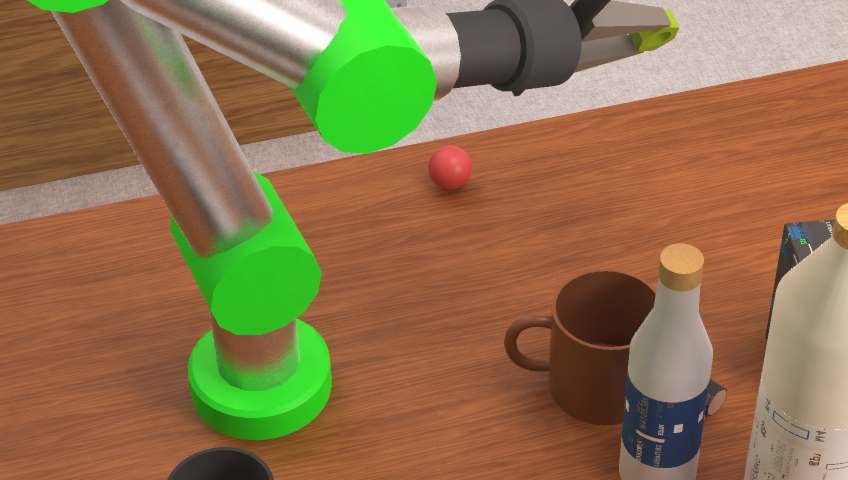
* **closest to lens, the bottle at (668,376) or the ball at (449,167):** The bottle.
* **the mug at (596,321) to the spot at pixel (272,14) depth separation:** 0.32 m.
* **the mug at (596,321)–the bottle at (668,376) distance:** 0.20 m.
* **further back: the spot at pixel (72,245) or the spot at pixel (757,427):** The spot at pixel (72,245).
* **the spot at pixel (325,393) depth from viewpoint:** 1.40 m.
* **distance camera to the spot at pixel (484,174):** 1.61 m.
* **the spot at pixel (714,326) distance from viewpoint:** 1.46 m.
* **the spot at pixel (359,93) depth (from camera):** 1.13 m.
